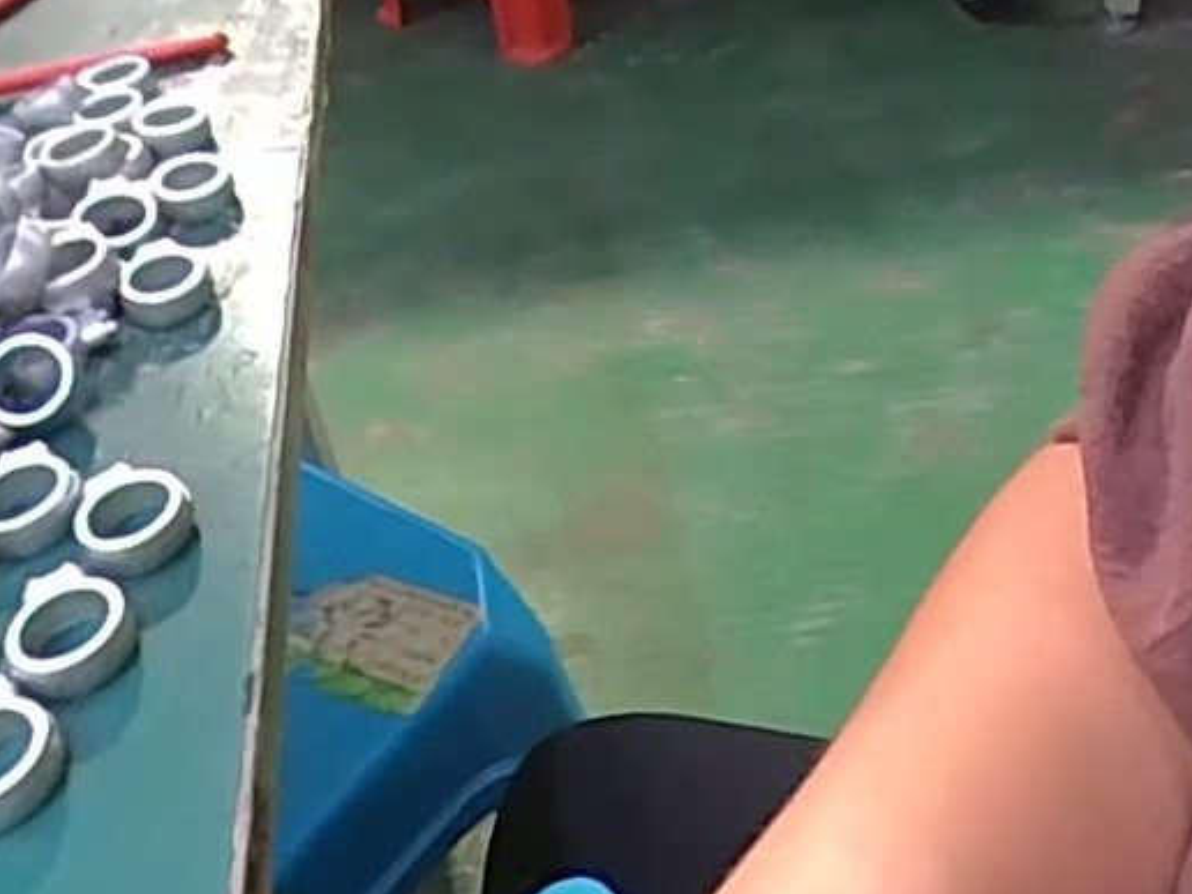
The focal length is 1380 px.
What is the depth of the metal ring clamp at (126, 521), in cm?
33.0
